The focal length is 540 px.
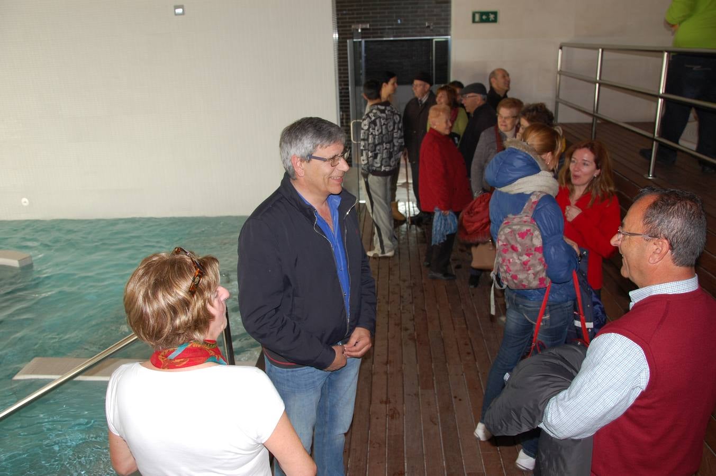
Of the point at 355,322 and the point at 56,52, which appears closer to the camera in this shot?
the point at 355,322

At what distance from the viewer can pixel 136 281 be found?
127 centimetres

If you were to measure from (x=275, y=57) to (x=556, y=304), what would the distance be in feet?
11.6

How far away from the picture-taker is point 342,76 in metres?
9.82

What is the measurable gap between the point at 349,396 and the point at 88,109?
14.0 ft

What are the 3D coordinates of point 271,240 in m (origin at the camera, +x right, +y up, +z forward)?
(-0.29, -0.01, 1.85)

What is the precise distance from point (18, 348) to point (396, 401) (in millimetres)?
3173

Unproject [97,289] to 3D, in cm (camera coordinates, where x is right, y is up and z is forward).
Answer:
(-248, -49, 519)

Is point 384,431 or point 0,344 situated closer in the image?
point 384,431

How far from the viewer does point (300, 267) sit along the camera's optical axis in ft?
6.29

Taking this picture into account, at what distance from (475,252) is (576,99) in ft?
14.5

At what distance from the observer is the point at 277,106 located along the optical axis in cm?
506

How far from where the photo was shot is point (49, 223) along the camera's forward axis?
555 cm

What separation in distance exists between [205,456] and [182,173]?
444 cm

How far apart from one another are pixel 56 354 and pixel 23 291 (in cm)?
137

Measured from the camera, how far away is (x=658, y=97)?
3.82 meters

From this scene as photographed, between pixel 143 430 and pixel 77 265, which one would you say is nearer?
pixel 143 430

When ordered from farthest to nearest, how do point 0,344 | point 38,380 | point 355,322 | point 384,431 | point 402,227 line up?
point 402,227
point 0,344
point 38,380
point 384,431
point 355,322

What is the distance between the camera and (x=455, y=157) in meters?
4.41

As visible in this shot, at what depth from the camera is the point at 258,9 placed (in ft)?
15.8

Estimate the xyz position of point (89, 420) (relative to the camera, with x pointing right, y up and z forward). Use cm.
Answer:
(-155, -105, 315)

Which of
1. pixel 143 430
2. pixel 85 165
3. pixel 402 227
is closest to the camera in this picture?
pixel 143 430

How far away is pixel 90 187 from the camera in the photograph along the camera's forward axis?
17.6ft
